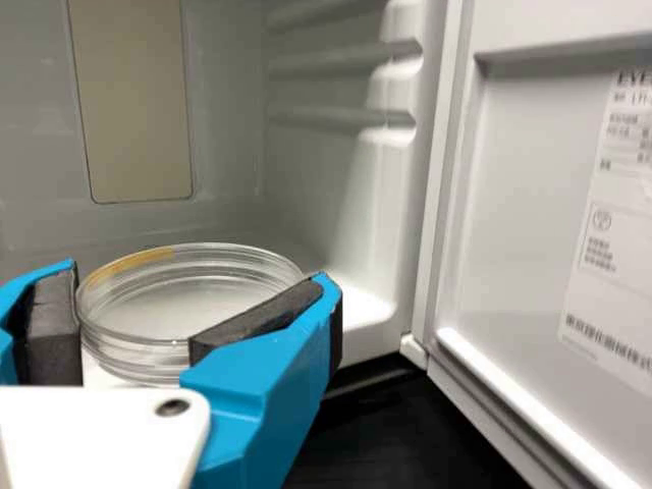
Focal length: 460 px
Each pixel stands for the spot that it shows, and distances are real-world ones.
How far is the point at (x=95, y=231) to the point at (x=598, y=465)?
approx. 0.51 m

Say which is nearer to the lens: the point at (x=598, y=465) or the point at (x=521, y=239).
the point at (x=598, y=465)

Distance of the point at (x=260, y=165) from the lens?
approx. 0.58 m

